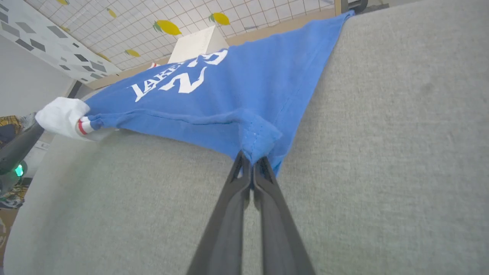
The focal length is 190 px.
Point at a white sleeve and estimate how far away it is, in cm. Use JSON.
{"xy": [61, 117], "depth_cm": 24.4}
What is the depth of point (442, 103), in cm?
14.0
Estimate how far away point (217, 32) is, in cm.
80.5
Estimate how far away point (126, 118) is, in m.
0.254
